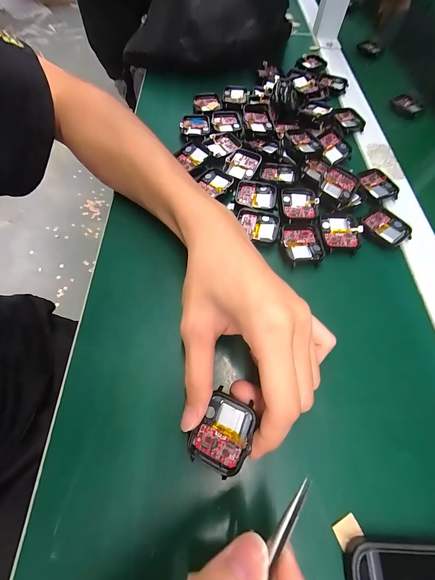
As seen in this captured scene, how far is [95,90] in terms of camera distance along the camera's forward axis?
0.825 ft

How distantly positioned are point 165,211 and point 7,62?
199 millimetres

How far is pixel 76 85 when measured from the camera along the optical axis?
25.1cm

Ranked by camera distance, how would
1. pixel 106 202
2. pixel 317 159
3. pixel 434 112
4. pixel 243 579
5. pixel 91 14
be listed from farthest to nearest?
1. pixel 106 202
2. pixel 434 112
3. pixel 91 14
4. pixel 317 159
5. pixel 243 579

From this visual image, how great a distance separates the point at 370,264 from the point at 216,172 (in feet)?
0.618

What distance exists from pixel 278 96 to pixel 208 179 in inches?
6.44

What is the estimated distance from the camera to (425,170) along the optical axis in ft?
2.332

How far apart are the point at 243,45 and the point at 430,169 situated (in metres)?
0.679

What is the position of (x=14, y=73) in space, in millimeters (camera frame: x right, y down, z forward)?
(-184, -196, 217)

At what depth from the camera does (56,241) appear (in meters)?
1.143

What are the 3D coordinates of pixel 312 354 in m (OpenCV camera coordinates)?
(0.062, 0.042, 0.156)

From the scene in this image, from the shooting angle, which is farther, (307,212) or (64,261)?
(64,261)

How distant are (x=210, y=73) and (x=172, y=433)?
0.494m

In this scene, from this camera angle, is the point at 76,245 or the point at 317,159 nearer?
the point at 317,159

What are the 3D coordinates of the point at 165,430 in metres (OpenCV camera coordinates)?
(-0.049, 0.133, 0.226)

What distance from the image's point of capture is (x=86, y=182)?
1.379 m

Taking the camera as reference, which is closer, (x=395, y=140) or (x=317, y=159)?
(x=317, y=159)

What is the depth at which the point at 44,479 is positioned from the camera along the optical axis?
0.612 ft

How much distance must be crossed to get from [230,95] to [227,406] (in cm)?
40.6

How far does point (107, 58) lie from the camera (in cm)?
77.0

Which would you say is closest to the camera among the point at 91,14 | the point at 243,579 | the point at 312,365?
the point at 243,579

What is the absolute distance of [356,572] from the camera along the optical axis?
0.131 meters

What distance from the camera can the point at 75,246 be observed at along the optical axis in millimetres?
1131
